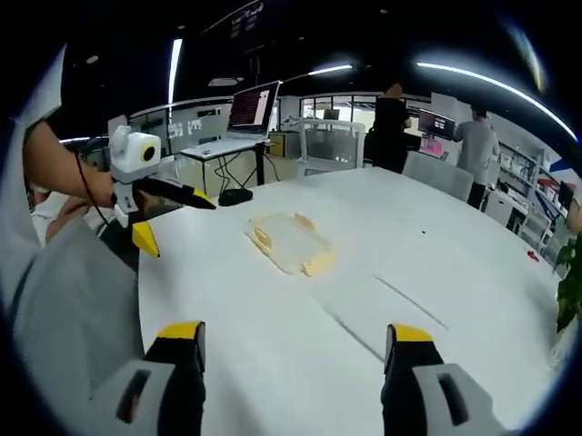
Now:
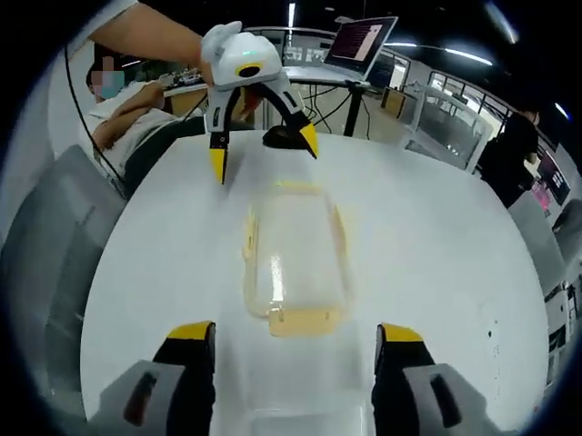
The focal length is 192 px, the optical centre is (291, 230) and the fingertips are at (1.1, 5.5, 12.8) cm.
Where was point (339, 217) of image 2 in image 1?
[302, 216]
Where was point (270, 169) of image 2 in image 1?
[239, 215]
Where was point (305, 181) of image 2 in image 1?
[265, 213]
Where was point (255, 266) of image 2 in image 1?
[276, 252]
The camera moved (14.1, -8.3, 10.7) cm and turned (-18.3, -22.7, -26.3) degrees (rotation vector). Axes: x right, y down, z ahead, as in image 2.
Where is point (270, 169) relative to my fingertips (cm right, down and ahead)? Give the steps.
In image 1: (239, 215)
Lens distortion: small
With the camera's turn undone = (239, 215) rotated by (18.3, 22.7, 26.3) degrees = (341, 146)
Shift in x = 341 - 270 = 71 px
Pixels from centre = 341 - 291 = 50 px
Depth = (focal length * move right - pixels from centre * move ahead) / shift = (192 * 14.1 - 50 * 10.7) / 71 = (2707.2 - 535) / 71 = 2172.2 / 71 = 30.6 cm
Right of the camera: about -3.5 cm
Down from the camera: about -10.3 cm
Offset = (right, down, depth) - fingertips = (-3.5, -10.3, 30.6) - (1.1, 5.5, 12.8) = (-4.6, -15.8, 17.8) cm
Would the fingertips close on that exact spot? no
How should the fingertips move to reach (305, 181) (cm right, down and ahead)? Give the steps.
In image 1: (265, 213)
Lens distortion: small
With the camera's turn undone = (265, 213) rotated by (18.3, 22.7, 26.3) degrees = (369, 154)
Shift in x = 369 - 305 = 64 px
Pixels from centre = 369 - 291 = 78 px
Depth = (focal length * move right - pixels from centre * move ahead) / shift = (192 * 14.1 - 78 * 10.7) / 64 = (2707.2 - 834.6) / 64 = 1872.6 / 64 = 29.3 cm
Right of the camera: about 2.1 cm
Down from the camera: about -7.8 cm
Offset = (right, down, depth) - fingertips = (2.1, -7.8, 29.3) - (1.1, 5.5, 12.8) = (1.0, -13.3, 16.5) cm
Would the fingertips close on that exact spot? no
